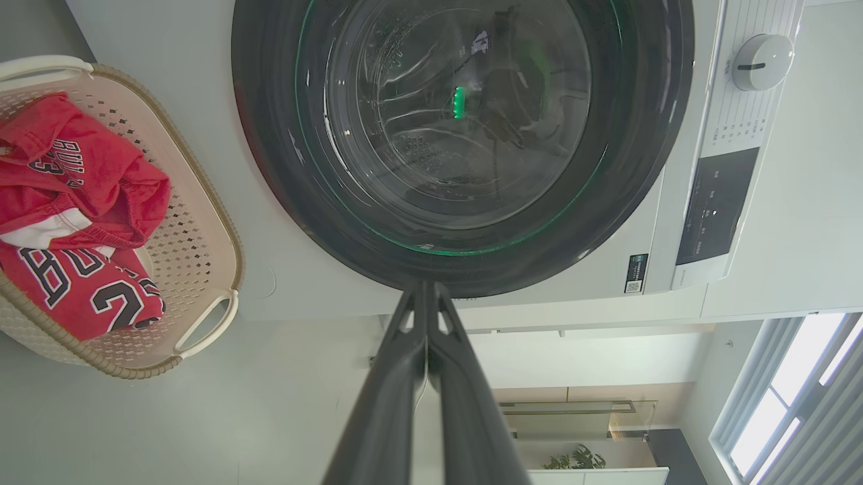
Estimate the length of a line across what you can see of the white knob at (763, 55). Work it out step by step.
Actual size ≈ 4.4 cm
Edge pixels: (763, 34), (763, 90)
Size in the image = 90 - 34 = 56 px
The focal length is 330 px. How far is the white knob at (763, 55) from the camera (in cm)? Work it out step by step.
Distance from the camera = focal length · actual size / size in the image = 330 · 4.4 / 56 = 25.9 cm
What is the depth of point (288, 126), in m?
0.352
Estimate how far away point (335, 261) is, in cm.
47.1
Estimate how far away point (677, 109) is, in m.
0.260
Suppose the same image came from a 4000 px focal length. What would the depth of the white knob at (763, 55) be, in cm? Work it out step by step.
Distance from the camera = focal length · actual size / size in the image = 4000 · 4.4 / 56 = 314.3 cm
